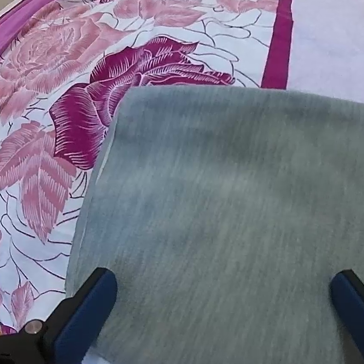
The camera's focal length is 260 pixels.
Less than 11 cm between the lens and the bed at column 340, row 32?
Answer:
Nope
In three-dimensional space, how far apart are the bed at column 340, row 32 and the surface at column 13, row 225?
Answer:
About 31.0 cm
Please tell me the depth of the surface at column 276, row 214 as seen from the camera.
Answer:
About 10.8 cm
